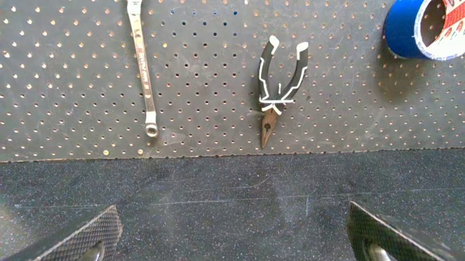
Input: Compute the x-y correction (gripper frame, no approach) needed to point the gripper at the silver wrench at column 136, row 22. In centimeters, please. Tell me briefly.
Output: You'd move 12 centimeters left and 7 centimeters up.
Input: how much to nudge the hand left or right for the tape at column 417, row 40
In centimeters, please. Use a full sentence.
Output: For the fingers to line up with the tape at column 417, row 40, the hand should shift 21 centimeters right.
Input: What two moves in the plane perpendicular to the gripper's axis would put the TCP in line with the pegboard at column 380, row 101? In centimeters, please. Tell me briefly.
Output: Shift 22 centimeters right and 5 centimeters down.
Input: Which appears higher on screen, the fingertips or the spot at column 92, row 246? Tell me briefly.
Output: In the camera image, the fingertips appear higher than the spot at column 92, row 246.
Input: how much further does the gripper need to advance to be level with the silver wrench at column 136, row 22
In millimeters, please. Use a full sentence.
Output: The forward distance from the fingertips along the gripper's axis to the silver wrench at column 136, row 22 is 221 millimeters.
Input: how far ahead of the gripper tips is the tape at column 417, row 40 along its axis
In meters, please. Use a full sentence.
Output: Moving straight along its axis, the tool tip reaches the level of the tape at column 417, row 40 after 0.24 meters.
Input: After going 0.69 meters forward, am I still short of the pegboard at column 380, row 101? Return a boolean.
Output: False
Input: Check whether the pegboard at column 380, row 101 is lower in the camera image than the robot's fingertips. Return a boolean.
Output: False.
